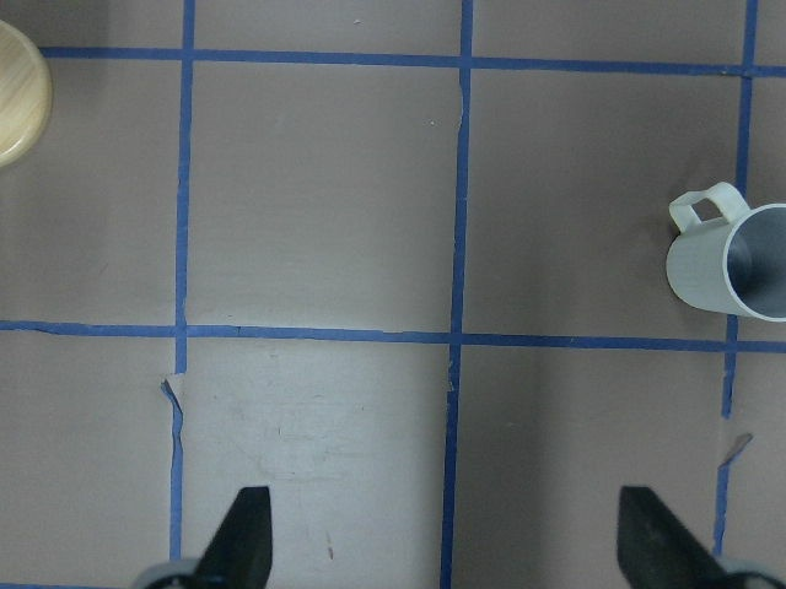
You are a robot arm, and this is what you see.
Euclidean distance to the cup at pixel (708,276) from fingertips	34.8 cm
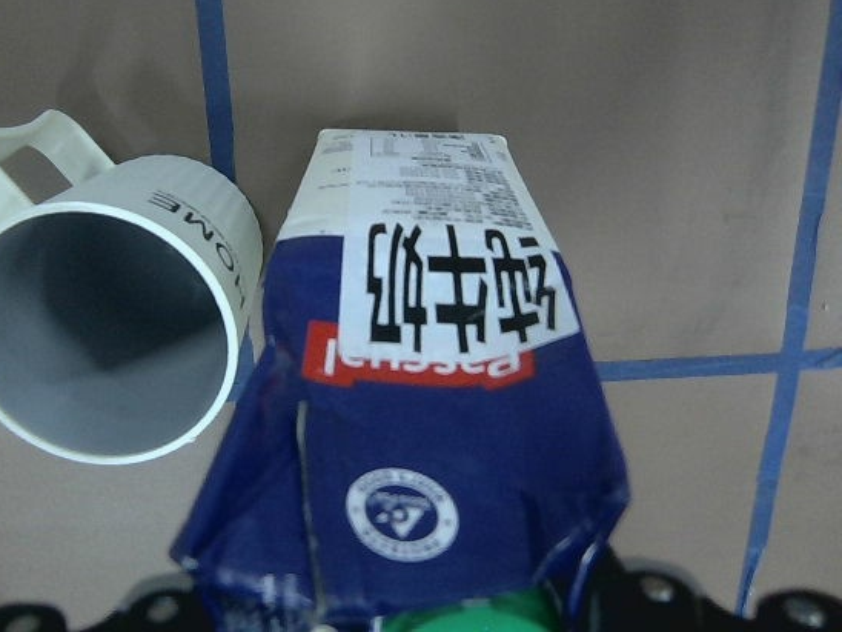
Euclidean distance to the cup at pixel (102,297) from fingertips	17.3 cm
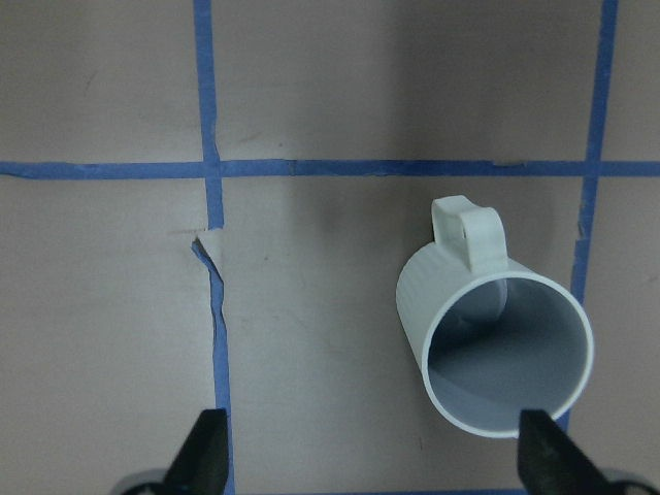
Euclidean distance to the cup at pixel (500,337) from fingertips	17.3 cm
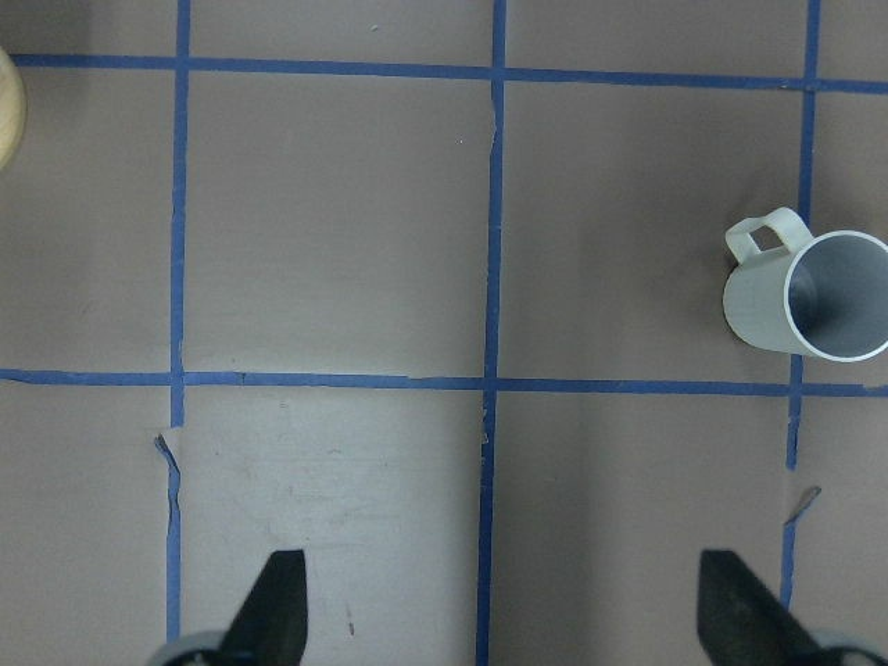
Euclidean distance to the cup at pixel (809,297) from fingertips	44.4 cm
